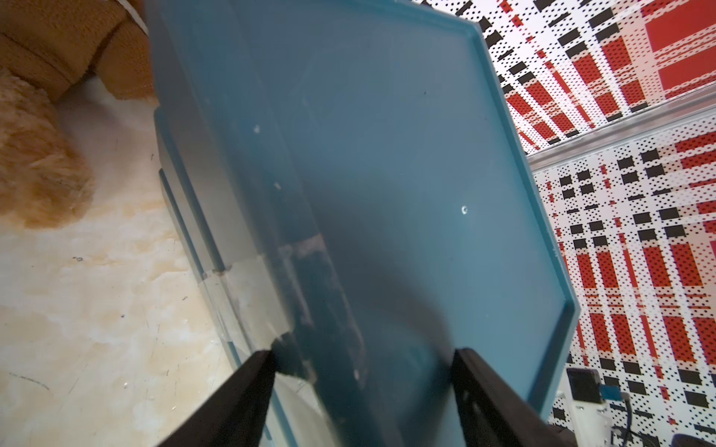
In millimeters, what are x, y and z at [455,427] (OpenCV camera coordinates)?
(35, 70, 90)

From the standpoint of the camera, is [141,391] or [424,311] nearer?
[424,311]

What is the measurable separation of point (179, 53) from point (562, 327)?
0.227m

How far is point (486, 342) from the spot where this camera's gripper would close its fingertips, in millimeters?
60

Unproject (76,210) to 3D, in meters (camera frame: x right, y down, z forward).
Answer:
(-0.192, -0.007, 0.170)

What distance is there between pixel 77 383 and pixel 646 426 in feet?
2.677

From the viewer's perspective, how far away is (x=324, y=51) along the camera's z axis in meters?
0.089

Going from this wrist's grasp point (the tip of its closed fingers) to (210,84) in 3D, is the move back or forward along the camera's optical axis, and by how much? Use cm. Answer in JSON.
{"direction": "back", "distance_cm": 3.1}

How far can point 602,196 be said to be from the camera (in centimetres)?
54.2

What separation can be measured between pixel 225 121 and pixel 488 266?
0.129 metres

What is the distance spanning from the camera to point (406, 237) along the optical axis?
9.8cm

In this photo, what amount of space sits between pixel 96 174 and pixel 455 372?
0.947ft

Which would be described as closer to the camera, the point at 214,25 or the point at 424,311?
the point at 214,25

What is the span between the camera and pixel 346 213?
0.270ft

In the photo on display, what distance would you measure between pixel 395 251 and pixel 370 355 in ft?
0.111

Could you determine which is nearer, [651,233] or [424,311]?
[424,311]

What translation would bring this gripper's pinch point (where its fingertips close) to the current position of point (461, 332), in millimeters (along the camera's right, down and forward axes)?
(43, -7, 9)

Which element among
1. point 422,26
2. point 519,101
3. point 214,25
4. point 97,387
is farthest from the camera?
point 519,101

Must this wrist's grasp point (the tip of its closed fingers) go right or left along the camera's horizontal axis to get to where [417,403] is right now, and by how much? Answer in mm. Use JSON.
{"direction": "right", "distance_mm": 20}

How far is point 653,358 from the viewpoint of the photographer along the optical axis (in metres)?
0.457

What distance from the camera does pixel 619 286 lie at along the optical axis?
0.504 m

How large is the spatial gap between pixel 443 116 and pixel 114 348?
0.924 ft

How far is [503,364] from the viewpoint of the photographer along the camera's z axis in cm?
11.7

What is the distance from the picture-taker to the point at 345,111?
3.55 inches

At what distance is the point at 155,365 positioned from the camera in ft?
0.673

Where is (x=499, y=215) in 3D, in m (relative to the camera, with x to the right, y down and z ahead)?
(0.083, -0.004, 0.147)

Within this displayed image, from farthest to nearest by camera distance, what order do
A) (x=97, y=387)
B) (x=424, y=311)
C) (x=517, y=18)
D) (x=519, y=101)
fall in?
(x=519, y=101), (x=517, y=18), (x=97, y=387), (x=424, y=311)
